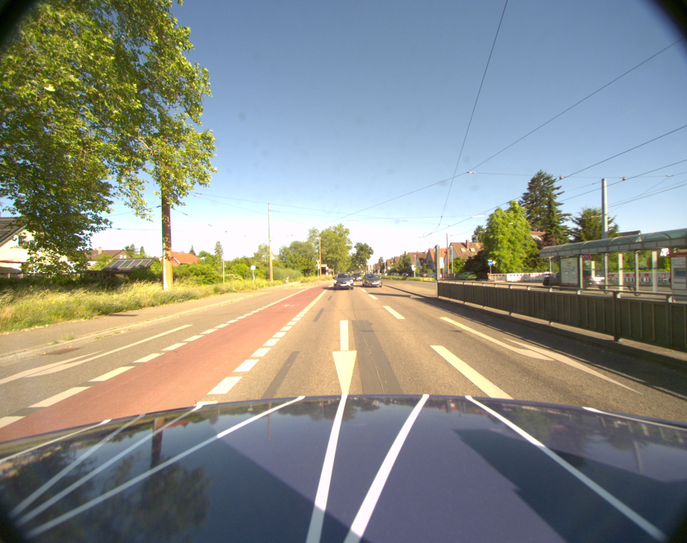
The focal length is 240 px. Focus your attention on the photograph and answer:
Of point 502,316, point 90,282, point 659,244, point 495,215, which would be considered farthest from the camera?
point 495,215

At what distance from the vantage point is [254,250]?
74.1m

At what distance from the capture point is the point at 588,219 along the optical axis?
1674 inches

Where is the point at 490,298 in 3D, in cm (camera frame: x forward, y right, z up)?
(836, 505, -84)

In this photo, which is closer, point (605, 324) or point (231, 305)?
point (605, 324)

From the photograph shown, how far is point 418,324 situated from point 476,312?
264 cm

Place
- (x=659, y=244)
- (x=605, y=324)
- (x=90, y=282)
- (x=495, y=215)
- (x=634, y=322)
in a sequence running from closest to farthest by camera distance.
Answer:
1. (x=634, y=322)
2. (x=605, y=324)
3. (x=659, y=244)
4. (x=90, y=282)
5. (x=495, y=215)

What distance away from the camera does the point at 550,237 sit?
38425mm

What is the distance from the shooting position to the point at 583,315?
5097 millimetres

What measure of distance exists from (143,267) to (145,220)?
20405mm

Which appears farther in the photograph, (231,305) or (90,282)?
(90,282)

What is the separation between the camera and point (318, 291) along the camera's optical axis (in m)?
21.8

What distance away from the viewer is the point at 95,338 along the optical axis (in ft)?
21.5

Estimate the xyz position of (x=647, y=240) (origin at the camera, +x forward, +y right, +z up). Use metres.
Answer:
(10.49, 13.14, 1.46)

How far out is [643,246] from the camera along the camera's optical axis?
10.5 metres

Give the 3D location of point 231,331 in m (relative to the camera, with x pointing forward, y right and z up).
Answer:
(7.38, -3.46, -1.74)

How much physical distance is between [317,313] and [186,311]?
619 cm

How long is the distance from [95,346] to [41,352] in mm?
868

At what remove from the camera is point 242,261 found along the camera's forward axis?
36.8 meters

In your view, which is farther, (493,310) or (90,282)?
(90,282)

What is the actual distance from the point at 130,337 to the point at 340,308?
24.5ft

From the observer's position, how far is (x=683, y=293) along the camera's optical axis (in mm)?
9934

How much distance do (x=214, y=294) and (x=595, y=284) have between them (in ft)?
83.2
